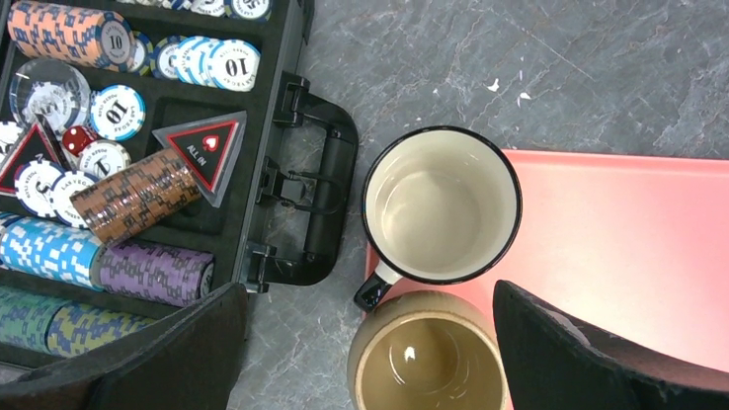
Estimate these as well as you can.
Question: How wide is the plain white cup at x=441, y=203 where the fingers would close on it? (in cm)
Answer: I'd estimate 8.8 centimetres.

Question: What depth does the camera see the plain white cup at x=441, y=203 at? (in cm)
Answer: About 32.2 centimetres from the camera.

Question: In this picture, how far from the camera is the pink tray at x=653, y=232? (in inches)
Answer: I'd say 12.5 inches.

